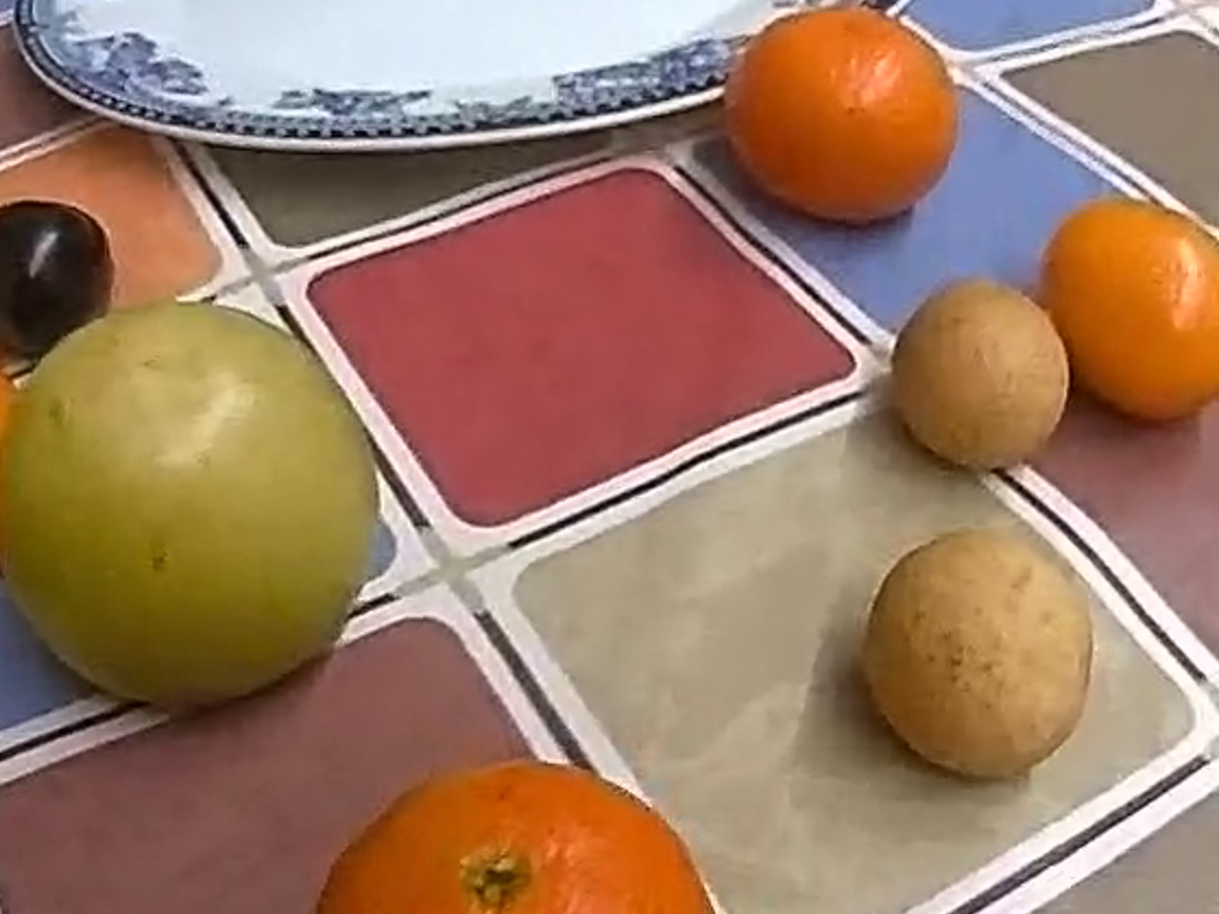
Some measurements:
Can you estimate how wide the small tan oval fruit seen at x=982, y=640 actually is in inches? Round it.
1
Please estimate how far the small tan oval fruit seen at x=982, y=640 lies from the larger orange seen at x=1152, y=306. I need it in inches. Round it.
3
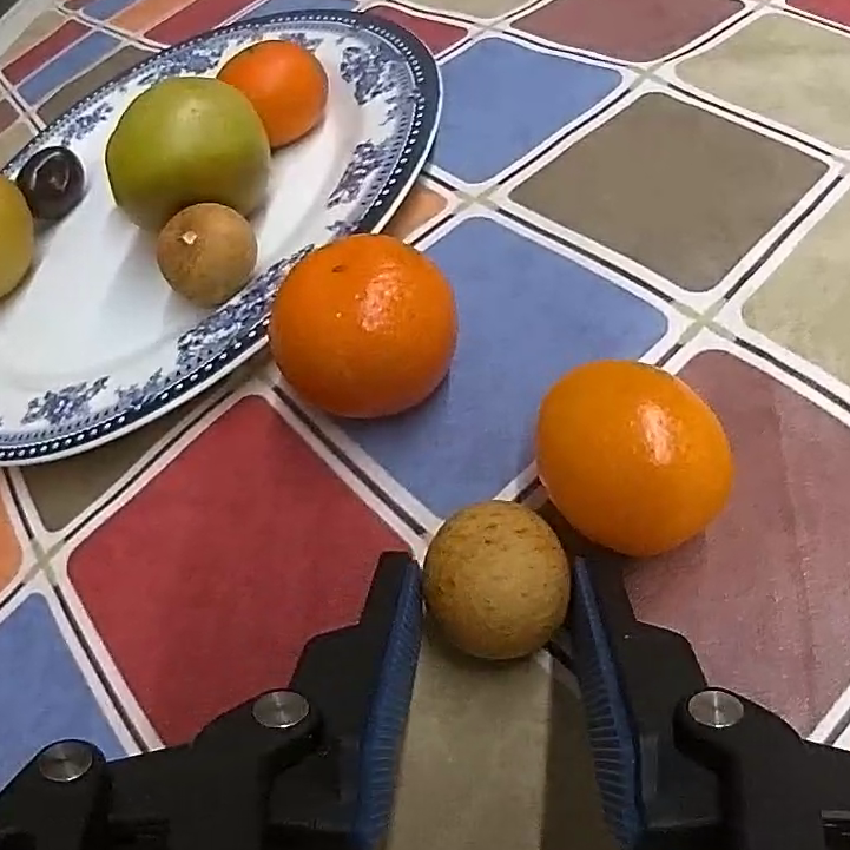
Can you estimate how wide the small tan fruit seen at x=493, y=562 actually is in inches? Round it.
1
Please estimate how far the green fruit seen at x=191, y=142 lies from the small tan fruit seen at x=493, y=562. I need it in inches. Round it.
5
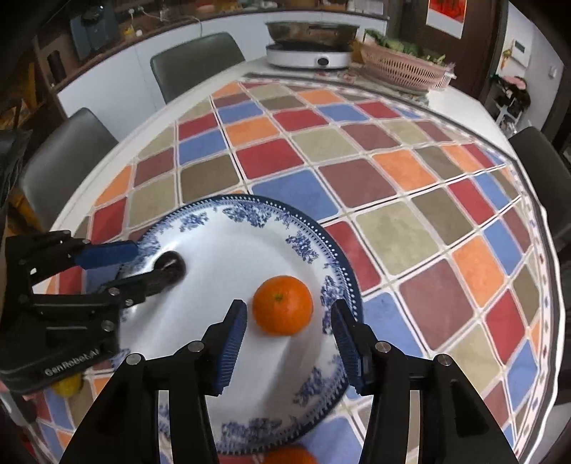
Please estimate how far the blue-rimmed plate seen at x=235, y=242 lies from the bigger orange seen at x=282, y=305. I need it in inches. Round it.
3
